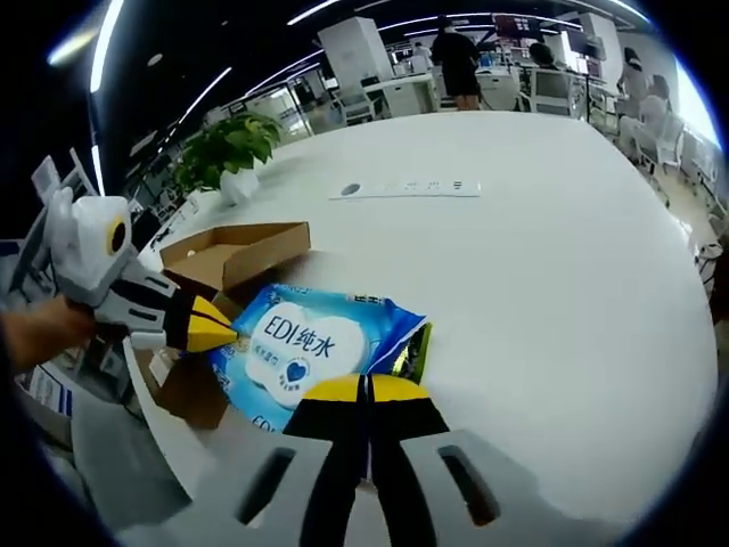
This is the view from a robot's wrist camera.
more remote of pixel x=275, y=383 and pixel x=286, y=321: Pixel x=286, y=321.
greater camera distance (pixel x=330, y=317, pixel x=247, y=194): Pixel x=247, y=194.
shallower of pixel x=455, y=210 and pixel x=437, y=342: Pixel x=437, y=342.
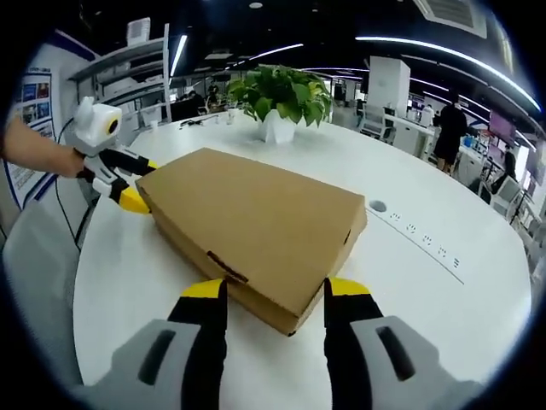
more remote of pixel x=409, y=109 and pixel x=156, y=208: Pixel x=409, y=109.
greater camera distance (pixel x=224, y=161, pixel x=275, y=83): Pixel x=275, y=83.
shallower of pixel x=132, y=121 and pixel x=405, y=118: Pixel x=132, y=121.
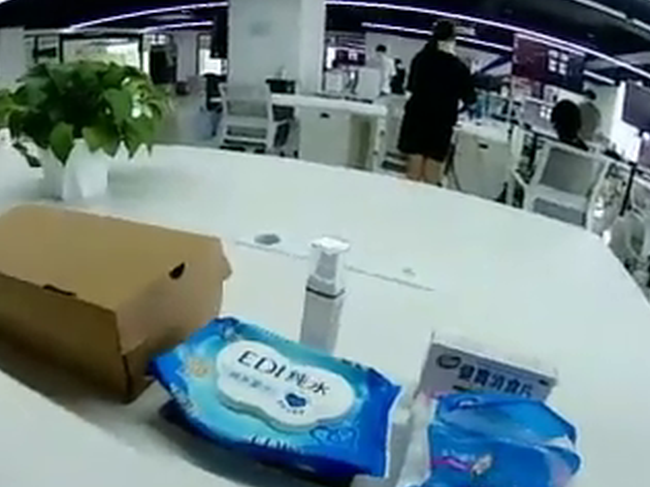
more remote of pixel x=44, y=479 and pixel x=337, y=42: Pixel x=337, y=42.
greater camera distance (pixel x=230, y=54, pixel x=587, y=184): Pixel x=230, y=54.
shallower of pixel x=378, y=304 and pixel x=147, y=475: Pixel x=147, y=475.
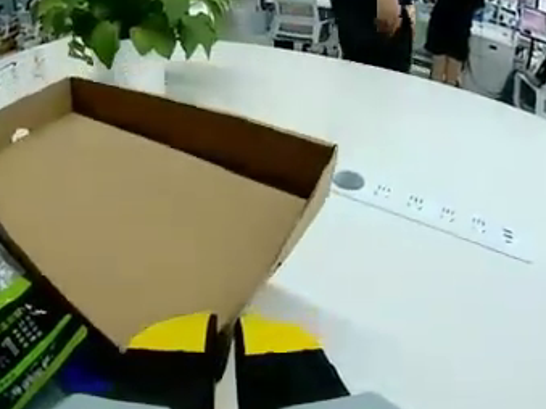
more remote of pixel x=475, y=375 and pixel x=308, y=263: Pixel x=308, y=263.
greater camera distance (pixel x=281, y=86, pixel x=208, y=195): Pixel x=281, y=86.
